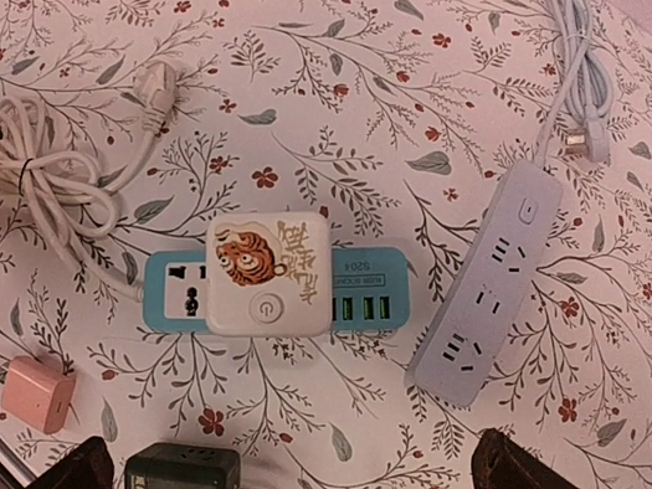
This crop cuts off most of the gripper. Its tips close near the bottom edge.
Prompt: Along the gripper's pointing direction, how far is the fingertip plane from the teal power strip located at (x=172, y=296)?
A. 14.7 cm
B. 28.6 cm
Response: A

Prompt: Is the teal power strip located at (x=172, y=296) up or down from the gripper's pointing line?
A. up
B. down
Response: B

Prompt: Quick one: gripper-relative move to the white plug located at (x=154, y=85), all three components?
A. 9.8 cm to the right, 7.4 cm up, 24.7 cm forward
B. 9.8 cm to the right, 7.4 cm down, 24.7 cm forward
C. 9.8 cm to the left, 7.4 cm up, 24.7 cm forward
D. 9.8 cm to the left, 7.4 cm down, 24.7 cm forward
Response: C

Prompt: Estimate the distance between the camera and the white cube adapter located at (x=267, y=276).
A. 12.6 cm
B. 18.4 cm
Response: B

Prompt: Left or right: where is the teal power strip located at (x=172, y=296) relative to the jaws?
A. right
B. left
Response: B

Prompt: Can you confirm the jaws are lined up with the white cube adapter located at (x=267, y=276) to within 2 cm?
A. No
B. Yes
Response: B

